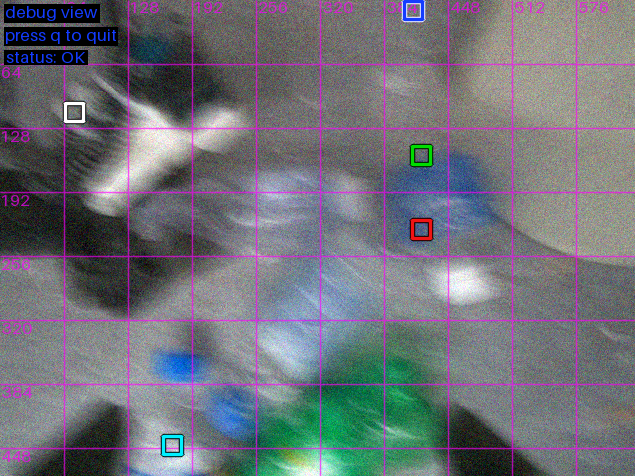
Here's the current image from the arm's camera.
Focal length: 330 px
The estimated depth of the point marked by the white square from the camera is 14.1 cm.
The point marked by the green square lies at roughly 22.8 cm from the camera.
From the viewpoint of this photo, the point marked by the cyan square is 22.4 cm away.
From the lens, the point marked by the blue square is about 31.2 cm away.
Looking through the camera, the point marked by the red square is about 22.5 cm away.
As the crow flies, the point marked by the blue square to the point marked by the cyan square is 39.5 cm.
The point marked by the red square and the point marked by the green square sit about 4.7 cm from each other.
